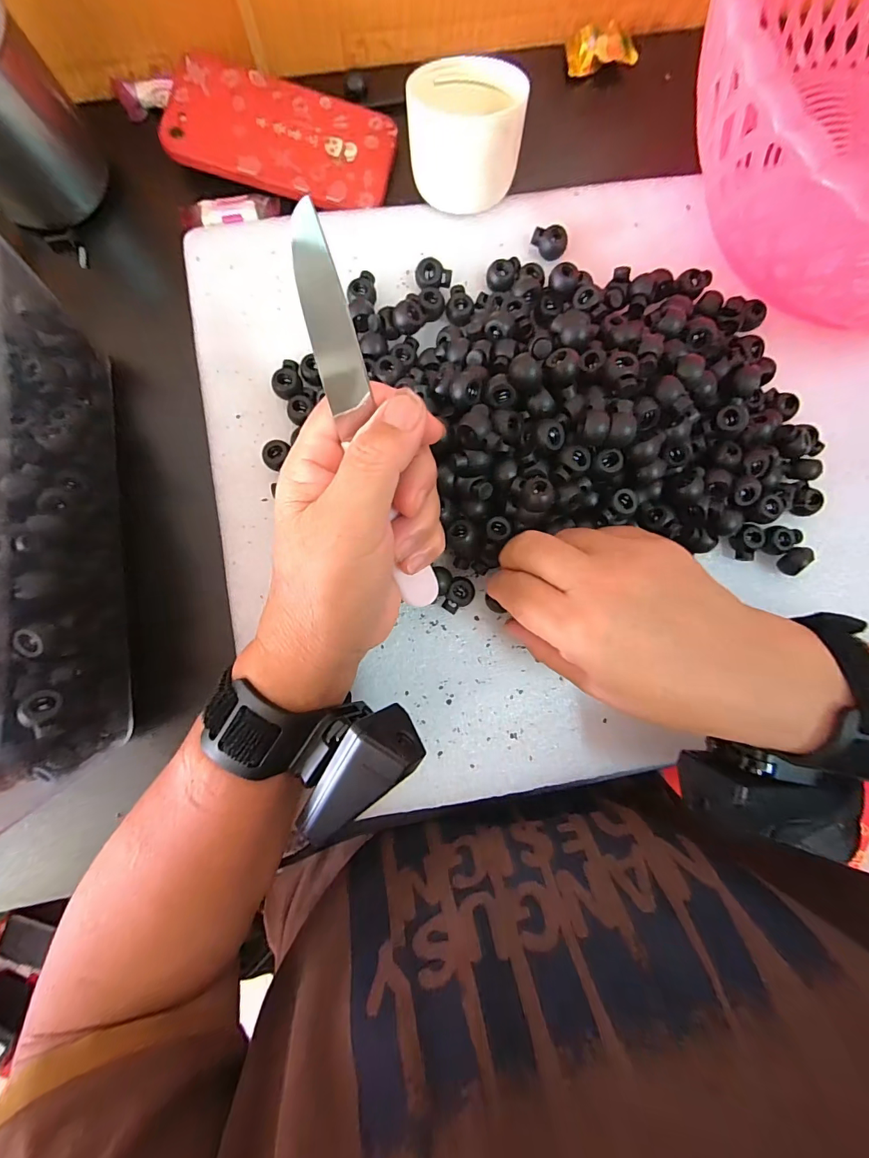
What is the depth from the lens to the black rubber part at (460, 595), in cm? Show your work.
Opposite edges: (455, 576), (455, 612)
Actual size across the line of sight ≈ 2.2 cm
Size in the image = 612 - 576 = 36 px
Focal length ≈ 420 px
Depth = focal length · actual size / size in the image = 420 · 2.2 / 36 = 25.7 cm
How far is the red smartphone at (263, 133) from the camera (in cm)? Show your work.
Opposite edges: (167, 101), (392, 171)
Actual size across the line of sight ≈ 15.0 cm
Size in the image = √((392 - 167)² + (171 - 101)²) = 236 px
Depth = focal length · actual size / size in the image = 420 · 15.0 / 236 = 26.7 cm
